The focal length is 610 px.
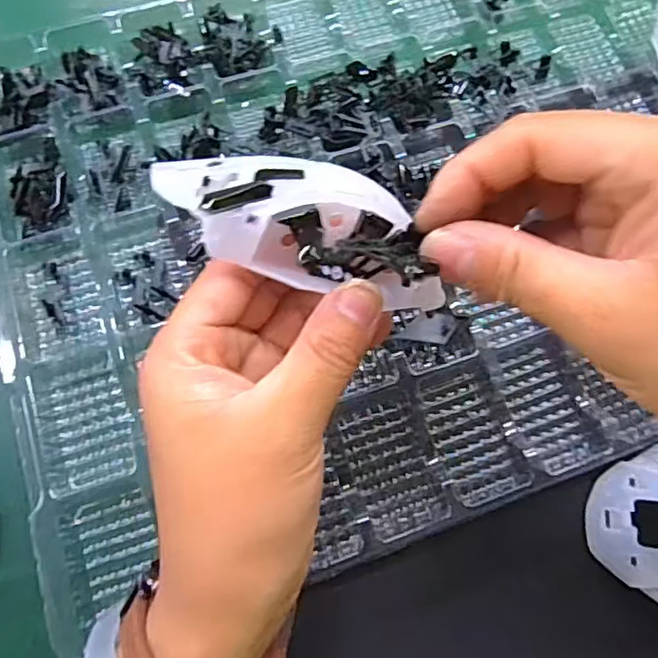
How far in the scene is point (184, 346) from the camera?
19.1 centimetres

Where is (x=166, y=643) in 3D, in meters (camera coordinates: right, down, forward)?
(-0.048, 0.092, 0.193)

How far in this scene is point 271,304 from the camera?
0.220m

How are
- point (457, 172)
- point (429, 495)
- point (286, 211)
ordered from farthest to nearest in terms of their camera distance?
point (429, 495) > point (286, 211) > point (457, 172)

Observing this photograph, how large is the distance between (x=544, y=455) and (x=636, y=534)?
0.049m

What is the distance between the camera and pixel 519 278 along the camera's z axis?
0.164m

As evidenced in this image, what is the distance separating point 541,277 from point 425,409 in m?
0.152

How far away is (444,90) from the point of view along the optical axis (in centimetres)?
33.4

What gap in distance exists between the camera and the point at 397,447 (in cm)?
29.9

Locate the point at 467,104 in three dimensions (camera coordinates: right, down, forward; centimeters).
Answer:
(7.7, -12.6, 33.1)

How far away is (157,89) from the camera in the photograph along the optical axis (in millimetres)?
333

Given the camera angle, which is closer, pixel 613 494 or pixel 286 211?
pixel 286 211

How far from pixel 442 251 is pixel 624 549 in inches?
7.87

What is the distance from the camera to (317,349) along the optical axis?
188mm

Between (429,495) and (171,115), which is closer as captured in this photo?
(429,495)

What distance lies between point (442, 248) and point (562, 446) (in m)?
0.175

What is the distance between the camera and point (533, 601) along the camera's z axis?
32.7 centimetres

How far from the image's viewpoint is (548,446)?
305 millimetres

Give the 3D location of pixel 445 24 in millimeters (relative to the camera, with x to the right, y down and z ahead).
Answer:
(72, -187, 359)

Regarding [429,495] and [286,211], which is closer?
[286,211]

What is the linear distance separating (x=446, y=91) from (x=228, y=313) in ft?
0.696

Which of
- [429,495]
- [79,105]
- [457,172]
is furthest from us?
[79,105]

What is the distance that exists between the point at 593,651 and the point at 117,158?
0.346 metres
